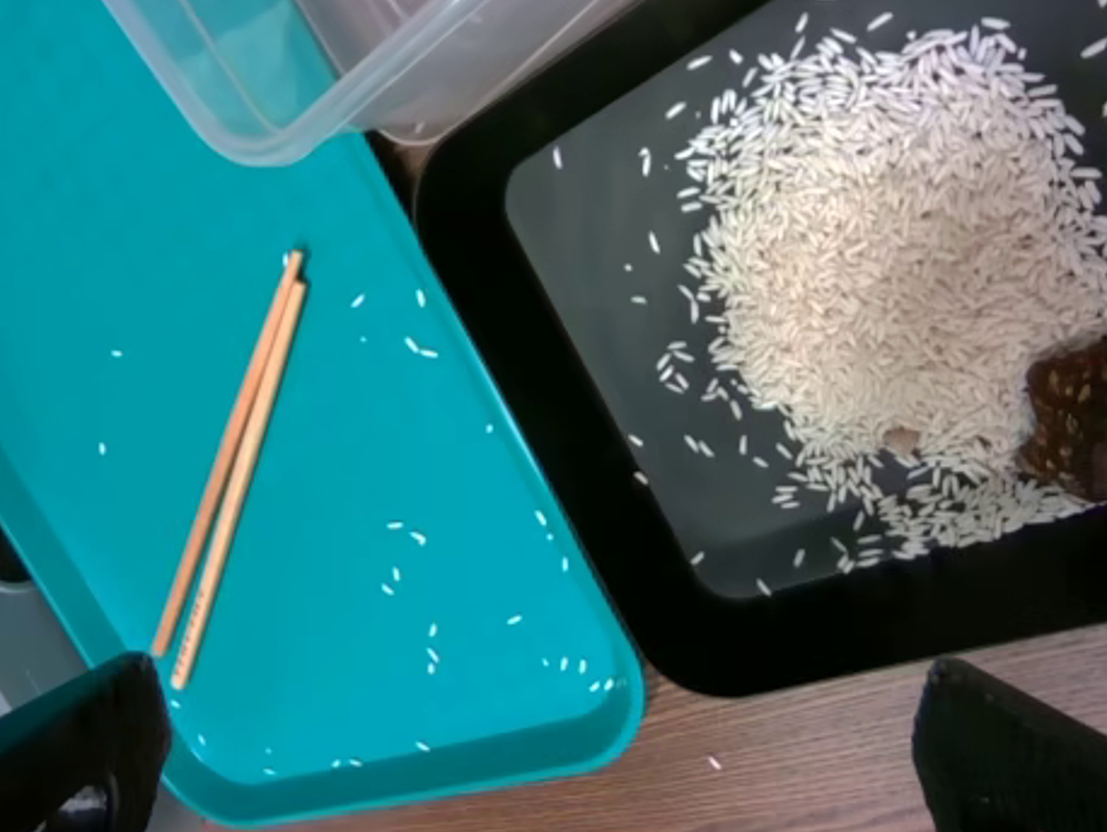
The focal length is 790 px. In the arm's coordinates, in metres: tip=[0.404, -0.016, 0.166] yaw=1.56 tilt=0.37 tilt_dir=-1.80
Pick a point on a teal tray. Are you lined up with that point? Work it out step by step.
Teal tray: at (51, 245)
Going straight down, the gripper lands at: (734, 349)
Gap right in the image: about -0.294 m
Gap up in the image: about 0.016 m
Image right, in the arm's axes = (cos(yaw), sin(yaw)) = (cos(1.56), sin(1.56)) = (0.011, 1.000)
Image up, in the arm's axes = (-sin(yaw), cos(yaw)) = (-1.000, 0.011)
Move = gap right * image right + gap up * image up = -0.294 * (0.011, 1.000) + 0.016 * (-1.000, 0.011) = (-0.019, -0.294) m
Target = tip + move = (0.404, -0.016) + (-0.019, -0.294) = (0.385, -0.310) m
Distance to move = sqrt((-0.019)^2 + (-0.294)^2) = 0.295 m
Lined up (within 0.02 m)? 0.295 >= 0.02, so no
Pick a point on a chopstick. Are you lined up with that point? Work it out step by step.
Chopstick: at (293, 260)
Going straight down, the gripper lands at: (734, 349)
Gap right in the image: about -0.162 m
Gap up in the image: about 0.017 m
Image right, in the arm's axes = (cos(yaw), sin(yaw)) = (cos(1.56), sin(1.56)) = (0.011, 1.000)
Image up, in the arm's axes = (-sin(yaw), cos(yaw)) = (-1.000, 0.011)
Move = gap right * image right + gap up * image up = -0.162 * (0.011, 1.000) + 0.017 * (-1.000, 0.011) = (-0.019, -0.162) m
Target = tip + move = (0.404, -0.016) + (-0.019, -0.162) = (0.385, -0.178) m
Distance to move = sqrt((-0.019)^2 + (-0.162)^2) = 0.163 m
Lined up (within 0.02 m)? 0.163 >= 0.02, so no
